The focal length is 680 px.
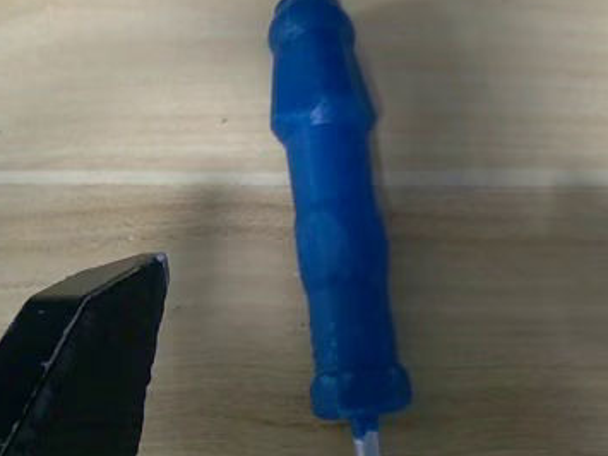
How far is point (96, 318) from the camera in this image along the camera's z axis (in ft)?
0.256

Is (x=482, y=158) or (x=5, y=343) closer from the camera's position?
(x=5, y=343)

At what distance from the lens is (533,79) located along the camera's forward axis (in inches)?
6.17

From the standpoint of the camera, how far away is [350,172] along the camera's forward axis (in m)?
0.129

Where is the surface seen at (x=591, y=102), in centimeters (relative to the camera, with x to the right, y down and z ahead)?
(6.7, -3.0, 15.4)

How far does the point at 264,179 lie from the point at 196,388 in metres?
0.046

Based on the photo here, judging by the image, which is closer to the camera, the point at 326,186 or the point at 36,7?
the point at 326,186

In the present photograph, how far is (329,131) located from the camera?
0.130 meters

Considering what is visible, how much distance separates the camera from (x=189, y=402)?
0.133 meters

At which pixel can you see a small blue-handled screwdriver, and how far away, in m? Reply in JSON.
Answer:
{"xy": [334, 247], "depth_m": 0.124}

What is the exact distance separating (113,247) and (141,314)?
5.4cm

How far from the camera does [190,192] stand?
0.148 meters

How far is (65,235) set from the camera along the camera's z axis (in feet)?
0.479

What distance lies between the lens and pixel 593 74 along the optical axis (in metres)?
0.157

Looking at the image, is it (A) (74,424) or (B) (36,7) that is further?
(B) (36,7)

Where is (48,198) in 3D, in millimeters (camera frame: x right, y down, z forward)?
(-56, -7, 149)

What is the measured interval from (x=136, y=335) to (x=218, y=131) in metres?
0.072

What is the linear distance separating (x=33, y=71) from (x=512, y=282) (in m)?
0.120
